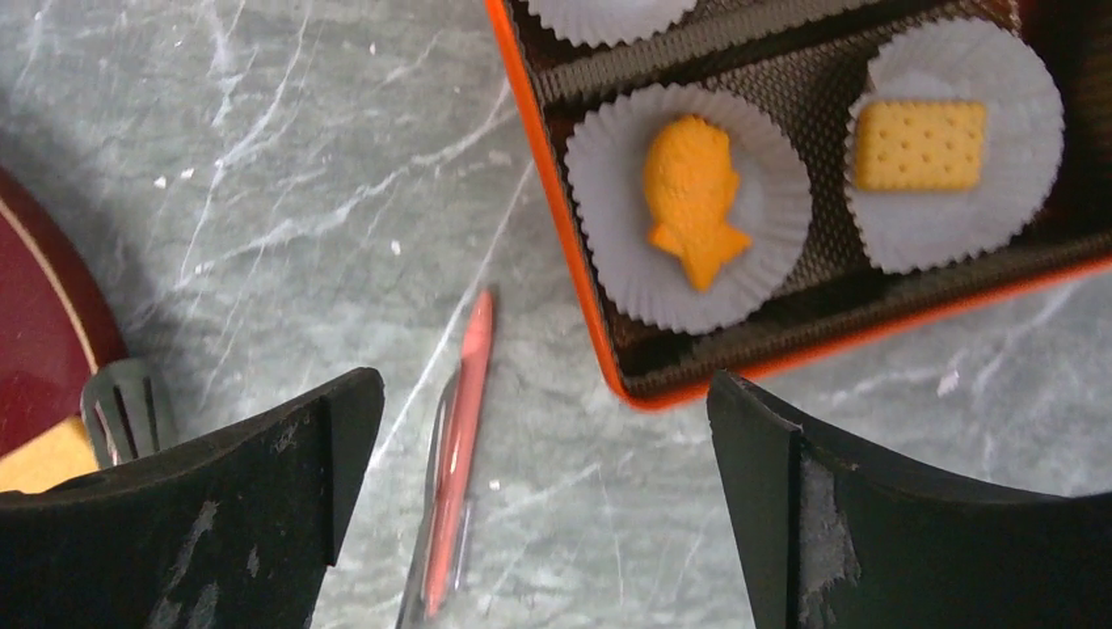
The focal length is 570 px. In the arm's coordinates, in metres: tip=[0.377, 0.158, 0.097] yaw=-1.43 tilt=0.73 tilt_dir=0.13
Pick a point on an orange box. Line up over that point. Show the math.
Orange box: at (820, 320)
Going straight down, the gripper lands at: (551, 328)
Error right in the picture ≈ 0.094 m
Error up in the picture ≈ 0.010 m
Picture right, in the arm's axes = (cos(yaw), sin(yaw)) = (cos(-1.43), sin(-1.43)) = (0.140, -0.990)
Picture up, in the arm's axes = (-sin(yaw), cos(yaw)) = (0.990, 0.140)
Move = error right · picture right + error up · picture up = 0.094 · (0.140, -0.990) + 0.010 · (0.990, 0.140) = (0.023, -0.092) m
New position = tip + move = (0.377, 0.158) + (0.023, -0.092) = (0.400, 0.066) m
Distance to move = √(0.023² + (-0.092)²) = 0.095 m
Lined up already (within 0.02 m)? 0.095 ≥ 0.02, so no
